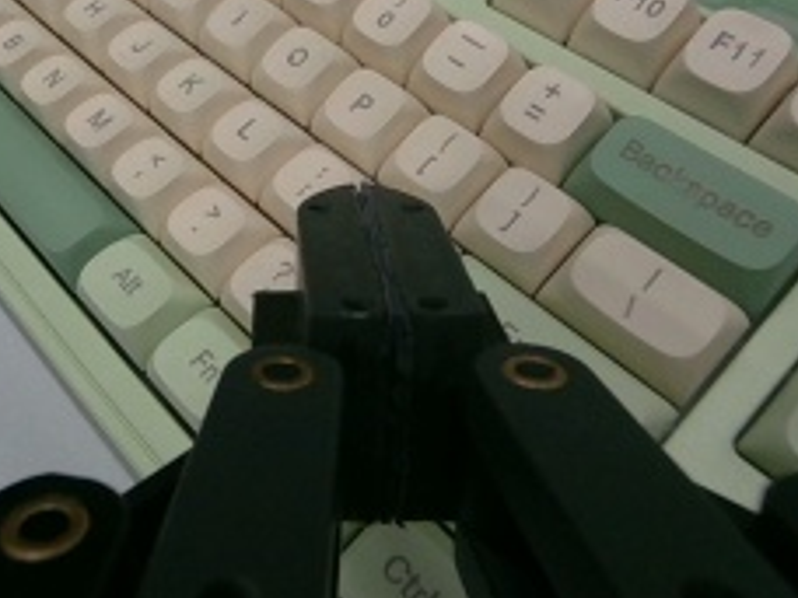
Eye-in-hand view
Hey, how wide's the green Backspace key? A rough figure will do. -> 2 centimetres.
